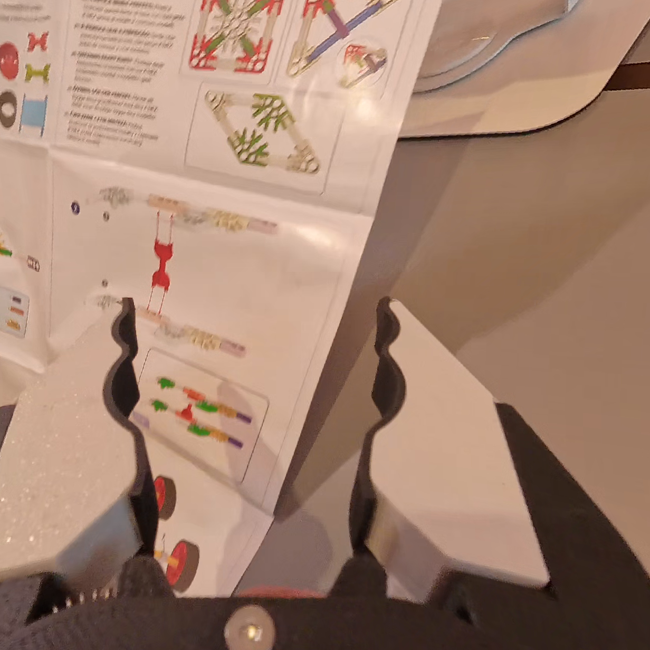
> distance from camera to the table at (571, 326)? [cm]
19.1 cm
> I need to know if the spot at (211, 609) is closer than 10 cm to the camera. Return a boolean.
true
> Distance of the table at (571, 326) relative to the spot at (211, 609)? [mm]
183 mm
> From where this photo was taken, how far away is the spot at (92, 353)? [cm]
9.4 cm
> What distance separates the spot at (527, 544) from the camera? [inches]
2.7 in
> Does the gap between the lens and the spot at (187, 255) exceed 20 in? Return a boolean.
false
